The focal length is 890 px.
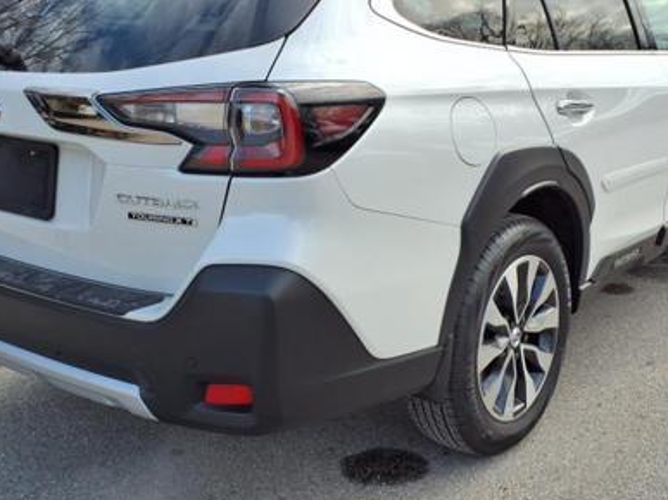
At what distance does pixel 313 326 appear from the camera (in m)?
2.25

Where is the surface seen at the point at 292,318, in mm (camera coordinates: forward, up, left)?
(2202, -168, 101)

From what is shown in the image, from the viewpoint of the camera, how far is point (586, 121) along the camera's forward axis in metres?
3.18

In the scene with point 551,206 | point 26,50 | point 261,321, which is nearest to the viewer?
point 261,321

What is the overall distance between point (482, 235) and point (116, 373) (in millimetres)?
1124

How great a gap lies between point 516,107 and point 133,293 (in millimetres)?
1313

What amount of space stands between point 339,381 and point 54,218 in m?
0.94

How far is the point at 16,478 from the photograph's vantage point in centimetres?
307

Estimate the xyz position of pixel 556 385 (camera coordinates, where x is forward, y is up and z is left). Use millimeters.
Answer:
(3504, -539, -885)

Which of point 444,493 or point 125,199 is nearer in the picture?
point 125,199

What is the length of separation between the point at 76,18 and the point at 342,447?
1.70 m

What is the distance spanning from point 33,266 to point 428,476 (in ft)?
4.72

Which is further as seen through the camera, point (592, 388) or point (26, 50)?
point (592, 388)

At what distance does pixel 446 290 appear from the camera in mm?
2600

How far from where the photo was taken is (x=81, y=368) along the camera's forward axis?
2476 millimetres

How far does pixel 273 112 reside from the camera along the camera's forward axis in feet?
7.16

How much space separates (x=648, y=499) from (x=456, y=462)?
2.11 ft

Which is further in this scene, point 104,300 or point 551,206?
point 551,206

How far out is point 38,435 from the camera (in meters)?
3.35

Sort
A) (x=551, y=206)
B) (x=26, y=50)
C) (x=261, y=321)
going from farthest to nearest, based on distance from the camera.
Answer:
(x=551, y=206)
(x=26, y=50)
(x=261, y=321)

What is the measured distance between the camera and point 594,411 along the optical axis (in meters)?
3.41

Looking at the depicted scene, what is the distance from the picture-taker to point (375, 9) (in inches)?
97.5

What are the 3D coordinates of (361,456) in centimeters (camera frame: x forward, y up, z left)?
(316, -73, -10)
